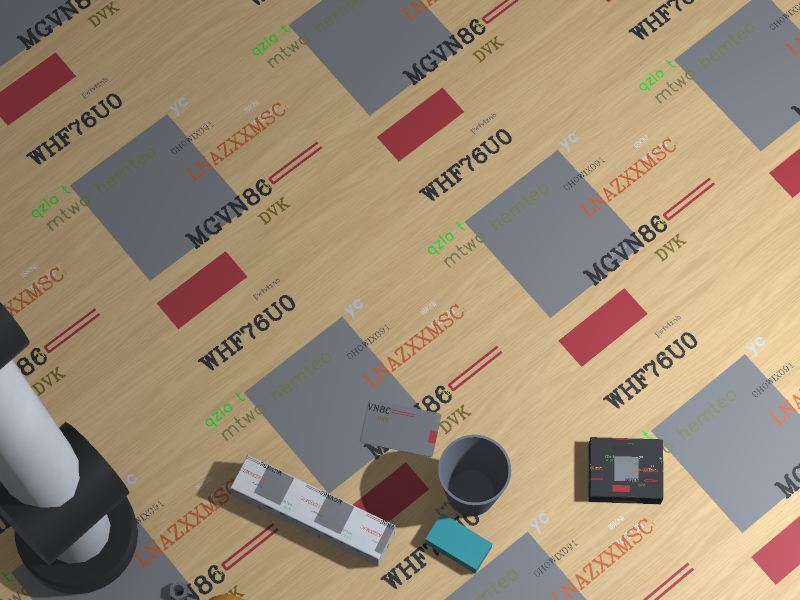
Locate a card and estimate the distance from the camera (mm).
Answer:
(401, 428), 2784 mm

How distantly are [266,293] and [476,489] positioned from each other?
34.6 cm

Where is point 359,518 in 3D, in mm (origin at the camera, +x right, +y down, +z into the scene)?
(-46, 248, 2708)

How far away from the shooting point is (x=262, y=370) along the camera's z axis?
2.806 meters

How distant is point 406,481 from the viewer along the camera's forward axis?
276.3 cm

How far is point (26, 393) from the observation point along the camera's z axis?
2.386 metres

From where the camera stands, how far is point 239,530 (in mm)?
2742

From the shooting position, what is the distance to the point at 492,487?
108.59 inches

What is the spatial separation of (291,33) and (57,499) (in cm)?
74.1

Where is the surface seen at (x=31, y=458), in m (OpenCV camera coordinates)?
(-0.376, 0.162, 2.428)

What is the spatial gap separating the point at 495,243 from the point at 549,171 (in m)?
0.115

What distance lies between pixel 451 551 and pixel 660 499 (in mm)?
248

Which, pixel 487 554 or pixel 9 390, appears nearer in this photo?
pixel 9 390

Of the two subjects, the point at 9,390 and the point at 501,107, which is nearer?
the point at 9,390

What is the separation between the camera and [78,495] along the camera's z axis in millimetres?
2512

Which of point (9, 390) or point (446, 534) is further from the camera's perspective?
point (446, 534)

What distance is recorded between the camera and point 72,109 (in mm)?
2914

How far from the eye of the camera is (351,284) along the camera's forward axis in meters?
2.843

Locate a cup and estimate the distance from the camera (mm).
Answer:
[474,473], 2763 mm
